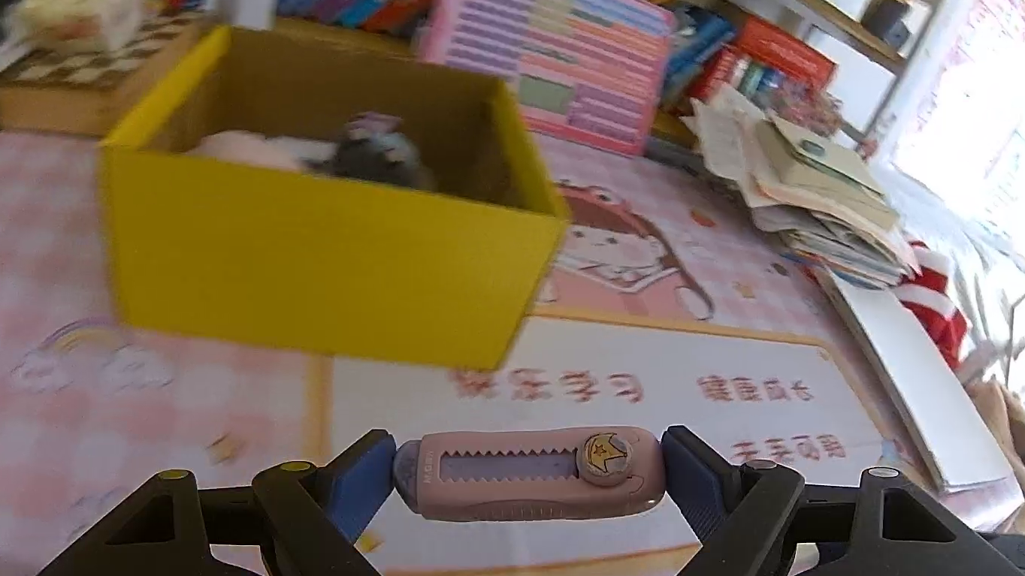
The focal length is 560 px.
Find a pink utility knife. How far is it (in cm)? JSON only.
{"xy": [530, 473], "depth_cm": 13.2}
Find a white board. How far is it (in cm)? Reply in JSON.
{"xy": [914, 370], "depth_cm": 55.3}
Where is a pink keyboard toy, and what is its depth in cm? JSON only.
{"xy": [553, 47], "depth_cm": 64.7}
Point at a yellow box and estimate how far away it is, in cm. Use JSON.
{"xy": [320, 257], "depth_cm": 26.4}
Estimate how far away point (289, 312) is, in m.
0.284
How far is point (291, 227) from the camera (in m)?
0.248
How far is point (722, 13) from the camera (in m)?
0.793
